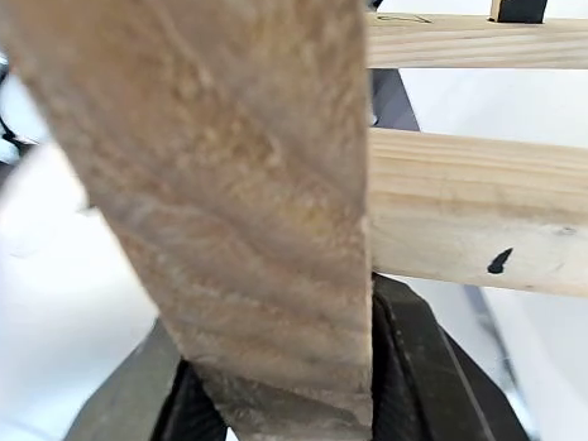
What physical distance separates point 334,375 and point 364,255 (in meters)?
0.023

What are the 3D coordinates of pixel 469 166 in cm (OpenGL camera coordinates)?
(3.7, 1.1, -8.4)

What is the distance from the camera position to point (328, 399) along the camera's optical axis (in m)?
0.065

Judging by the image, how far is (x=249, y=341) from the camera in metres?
0.058

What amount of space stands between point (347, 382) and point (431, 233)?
3.5 cm

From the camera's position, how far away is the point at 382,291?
0.072 metres

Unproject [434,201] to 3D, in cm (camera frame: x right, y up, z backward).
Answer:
(2.8, 0.4, -7.8)

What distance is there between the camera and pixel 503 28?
0.190 m

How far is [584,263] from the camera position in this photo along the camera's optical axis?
7.7 centimetres

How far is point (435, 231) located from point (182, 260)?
0.167ft

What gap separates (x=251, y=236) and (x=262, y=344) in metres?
0.018

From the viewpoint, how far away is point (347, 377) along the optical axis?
0.063 m

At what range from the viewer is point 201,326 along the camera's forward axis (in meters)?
0.057

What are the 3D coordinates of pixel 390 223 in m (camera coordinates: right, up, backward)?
(0.020, -0.001, -0.080)

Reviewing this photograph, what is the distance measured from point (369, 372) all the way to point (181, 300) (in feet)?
0.109

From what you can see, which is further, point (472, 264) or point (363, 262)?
point (472, 264)

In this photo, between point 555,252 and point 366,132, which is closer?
point 366,132

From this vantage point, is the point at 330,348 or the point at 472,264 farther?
the point at 472,264

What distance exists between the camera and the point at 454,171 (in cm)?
8.3

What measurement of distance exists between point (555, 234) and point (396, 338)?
3.8 centimetres

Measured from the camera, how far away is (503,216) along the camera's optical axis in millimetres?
75
